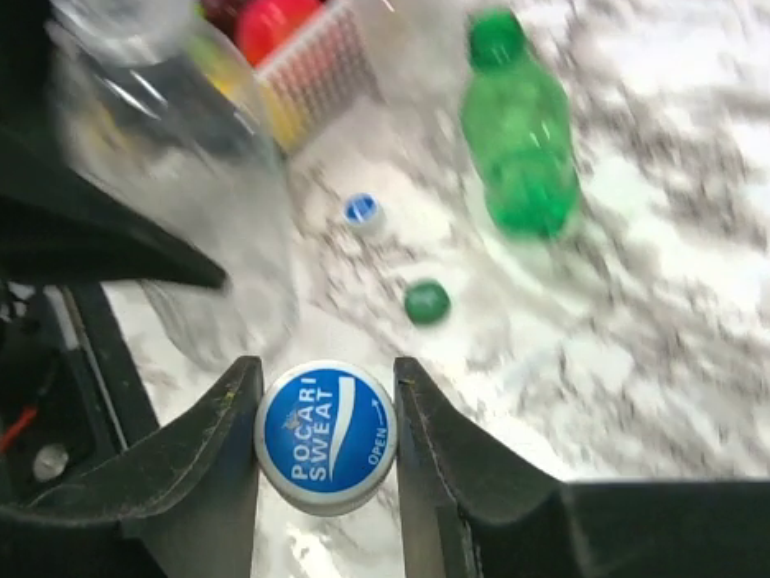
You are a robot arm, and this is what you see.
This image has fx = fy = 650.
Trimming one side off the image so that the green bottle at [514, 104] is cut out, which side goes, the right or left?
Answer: Right
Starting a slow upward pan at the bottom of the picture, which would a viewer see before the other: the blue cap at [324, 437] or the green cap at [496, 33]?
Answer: The blue cap
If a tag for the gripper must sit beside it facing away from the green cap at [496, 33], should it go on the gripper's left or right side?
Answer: Left
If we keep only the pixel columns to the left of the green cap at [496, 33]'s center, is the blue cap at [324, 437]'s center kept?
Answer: Yes
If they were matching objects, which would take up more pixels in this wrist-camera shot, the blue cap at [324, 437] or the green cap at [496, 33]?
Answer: The blue cap
